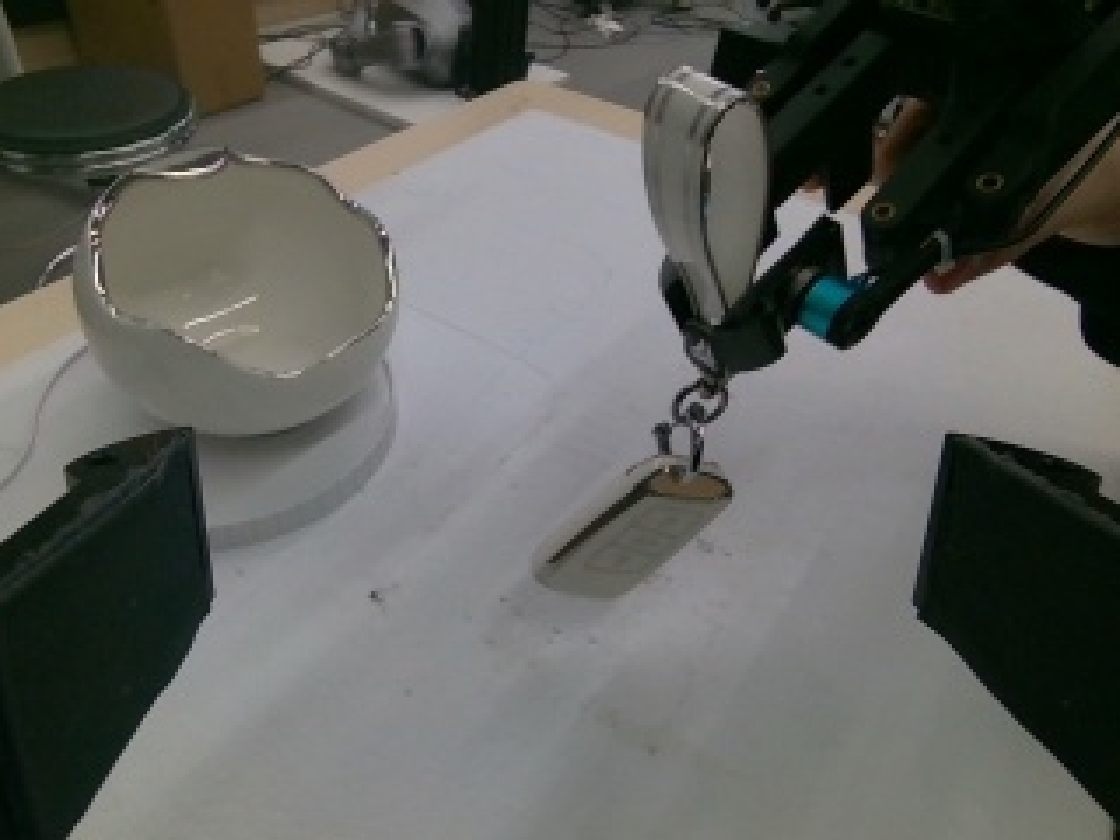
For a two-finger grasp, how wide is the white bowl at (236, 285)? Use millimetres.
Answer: 129 mm
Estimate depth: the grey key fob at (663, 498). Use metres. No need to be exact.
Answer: Maybe 0.24 m.
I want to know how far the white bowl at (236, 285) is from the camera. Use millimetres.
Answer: 376 mm, roughly.
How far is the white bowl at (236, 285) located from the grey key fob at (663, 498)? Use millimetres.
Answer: About 243 mm.
